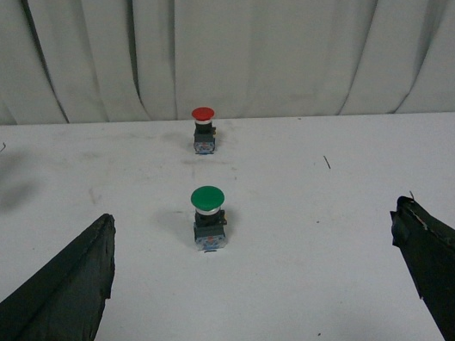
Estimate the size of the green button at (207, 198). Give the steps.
True span: about 3.7 cm
Edges: (191, 198), (224, 198)
Apparent span = 224 - 191 = 33 px
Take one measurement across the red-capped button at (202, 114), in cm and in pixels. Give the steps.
True span: about 3.6 cm
Edges: (192, 114), (213, 114)
Apparent span = 213 - 192 = 21 px
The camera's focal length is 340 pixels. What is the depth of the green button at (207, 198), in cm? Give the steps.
Distance = focal length * true span / apparent span = 340 * 3.7 / 33 = 38.1 cm
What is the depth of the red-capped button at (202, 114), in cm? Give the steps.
Distance = focal length * true span / apparent span = 340 * 3.6 / 21 = 58.3 cm
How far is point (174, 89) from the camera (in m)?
0.668
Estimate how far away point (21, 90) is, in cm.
66.7
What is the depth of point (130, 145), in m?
0.640
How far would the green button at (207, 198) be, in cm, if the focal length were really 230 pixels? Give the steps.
Distance = focal length * true span / apparent span = 230 * 3.7 / 33 = 25.8 cm
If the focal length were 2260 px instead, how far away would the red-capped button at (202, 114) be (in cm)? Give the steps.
Distance = focal length * true span / apparent span = 2260 * 3.6 / 21 = 387.4 cm
